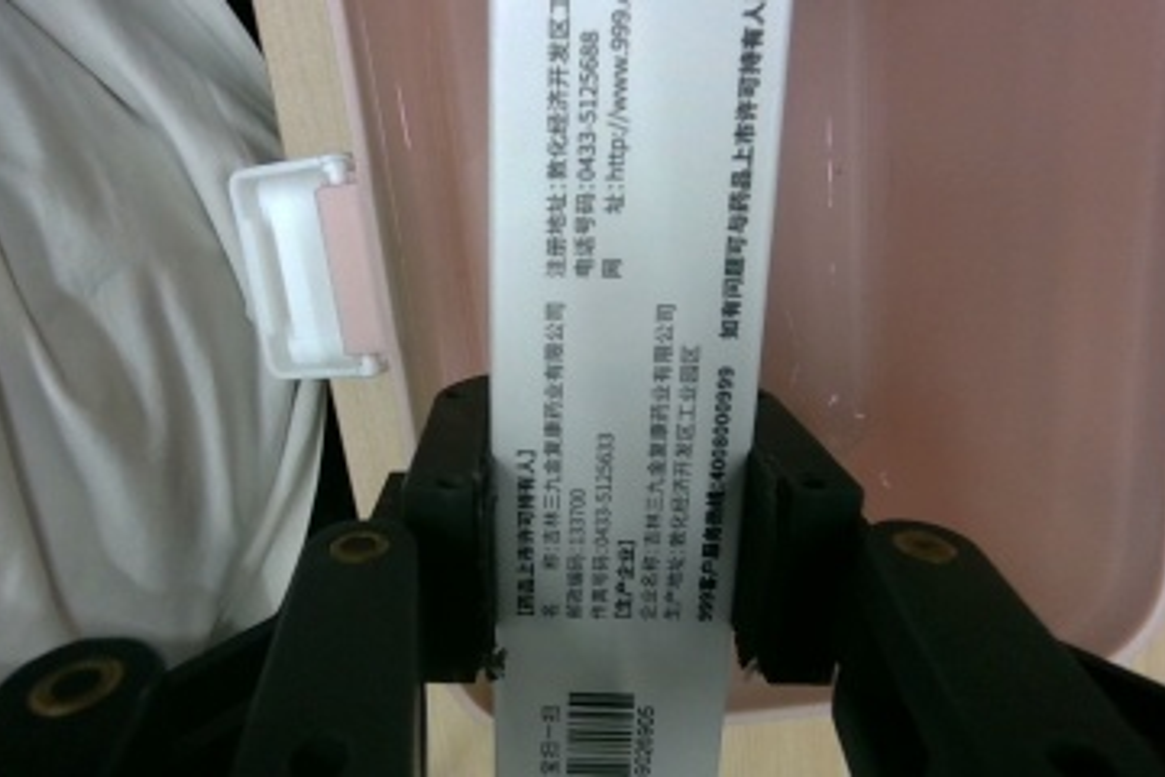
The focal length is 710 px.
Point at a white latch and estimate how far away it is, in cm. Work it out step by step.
Pixel: (302, 237)
Edges: (293, 163), (333, 376)
Size in pixels = √((333 - 293)² + (376 - 163)²) = 217 px
Actual size ≈ 4.5 cm
Depth = focal length · actual size / size in pixels = 710 · 4.5 / 217 = 14.7 cm
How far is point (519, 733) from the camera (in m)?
0.093
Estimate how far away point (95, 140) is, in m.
0.247
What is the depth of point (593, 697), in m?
0.092
